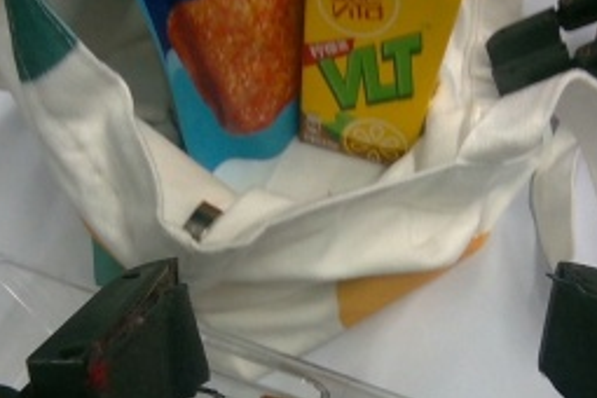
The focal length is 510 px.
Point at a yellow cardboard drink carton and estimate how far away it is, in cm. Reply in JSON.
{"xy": [375, 36], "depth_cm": 21.8}
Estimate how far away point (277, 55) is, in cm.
23.4
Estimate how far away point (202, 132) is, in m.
0.244
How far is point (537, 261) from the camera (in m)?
0.263
